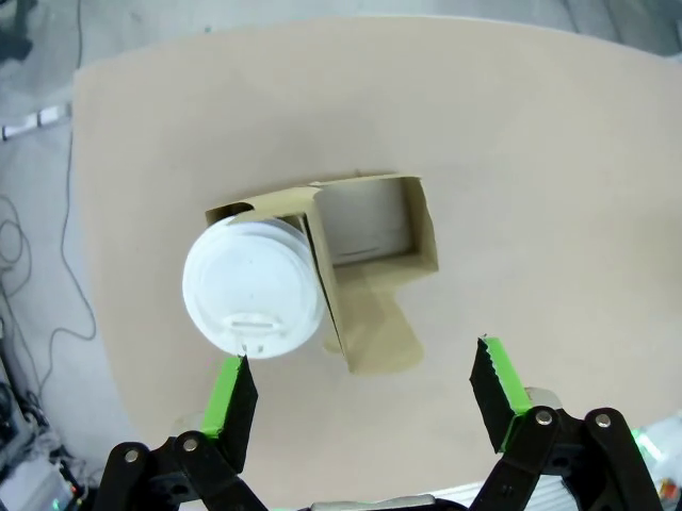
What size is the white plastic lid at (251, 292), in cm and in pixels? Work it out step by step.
True size ≈ 8.3 cm
Opposite edges: (235, 224), (267, 356)
Size in the image = sqrt((267 - 235)^2 + (356 - 224)^2) = 136 px
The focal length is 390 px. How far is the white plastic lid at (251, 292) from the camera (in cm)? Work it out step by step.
Depth = focal length * true size / size in the image = 390 * 8.3 / 136 = 23.8 cm
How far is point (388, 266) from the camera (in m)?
0.40
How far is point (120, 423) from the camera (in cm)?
138.3
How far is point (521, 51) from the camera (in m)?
0.37
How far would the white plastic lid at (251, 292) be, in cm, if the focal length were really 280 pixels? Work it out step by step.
Depth = focal length * true size / size in the image = 280 * 8.3 / 136 = 17.1 cm
